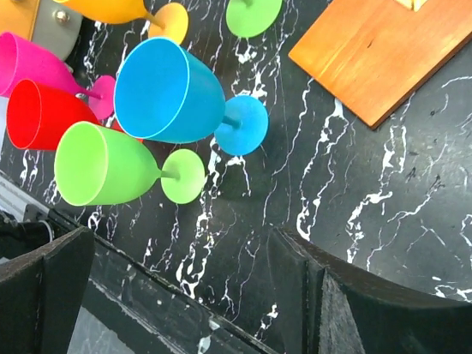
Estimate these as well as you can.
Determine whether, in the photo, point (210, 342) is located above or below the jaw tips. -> below
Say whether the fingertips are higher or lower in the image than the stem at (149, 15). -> lower
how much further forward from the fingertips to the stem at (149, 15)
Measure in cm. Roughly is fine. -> 39
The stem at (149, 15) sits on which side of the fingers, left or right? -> left
